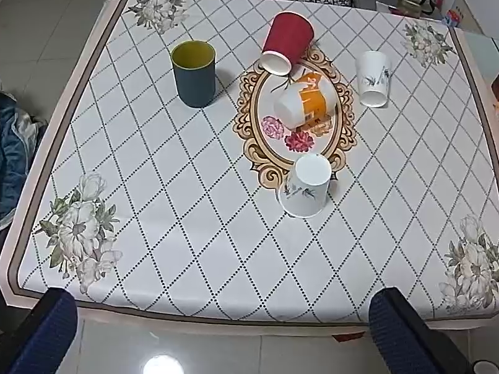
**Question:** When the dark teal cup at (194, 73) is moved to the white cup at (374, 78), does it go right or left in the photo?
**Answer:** right

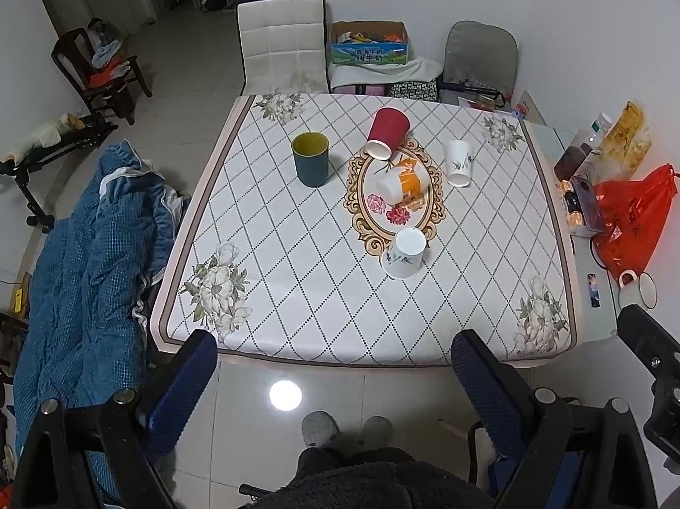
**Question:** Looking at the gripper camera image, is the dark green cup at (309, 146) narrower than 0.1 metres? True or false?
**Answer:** true

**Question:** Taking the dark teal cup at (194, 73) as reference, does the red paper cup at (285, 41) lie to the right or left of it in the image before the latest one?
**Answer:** right

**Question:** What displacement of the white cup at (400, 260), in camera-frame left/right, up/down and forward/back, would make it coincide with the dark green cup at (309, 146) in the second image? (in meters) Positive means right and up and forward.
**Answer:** [-0.160, 0.225, 0.091]

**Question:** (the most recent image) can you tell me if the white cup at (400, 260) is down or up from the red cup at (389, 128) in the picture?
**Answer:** down

